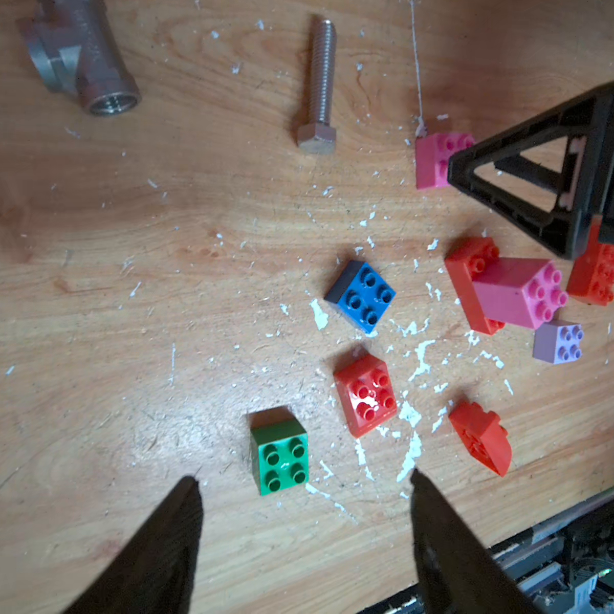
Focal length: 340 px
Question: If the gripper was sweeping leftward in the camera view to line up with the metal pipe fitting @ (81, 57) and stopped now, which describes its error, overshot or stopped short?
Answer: Stopped short

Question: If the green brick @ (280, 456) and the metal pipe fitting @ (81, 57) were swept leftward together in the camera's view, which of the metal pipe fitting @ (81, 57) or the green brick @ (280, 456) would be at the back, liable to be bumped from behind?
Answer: The green brick

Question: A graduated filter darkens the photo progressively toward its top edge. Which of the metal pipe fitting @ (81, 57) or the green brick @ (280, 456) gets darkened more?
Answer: The metal pipe fitting

